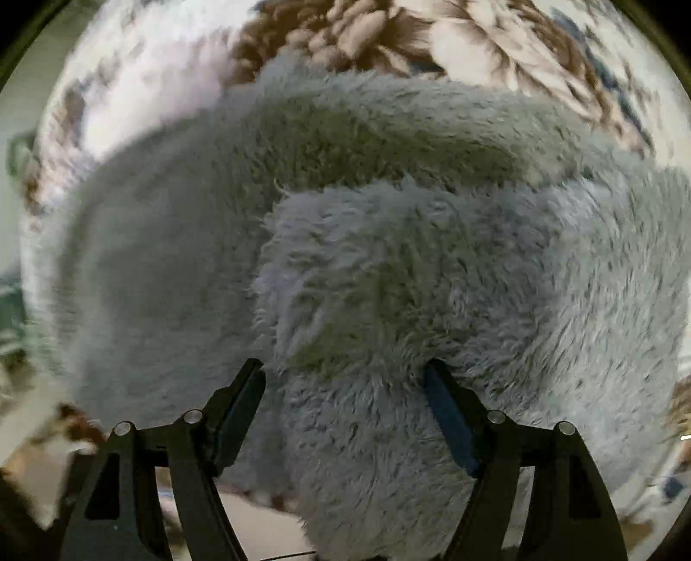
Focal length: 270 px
Measured from the camera, the surface at (229, 446) is 0.066 m away.
In the comparison between the surface at (419, 392) and the surface at (184, 483), the closer to the camera is the surface at (184, 483).
The surface at (503, 494) appears at a camera distance of 0.038 m.
The surface at (184, 483) and the surface at (148, 447) are 0.024 m apart.
Seen from the camera, the surface at (509, 437) lies at a depth of 0.056 m.
The distance separating the surface at (509, 437) and the surface at (419, 392) is roughly 0.047 m.
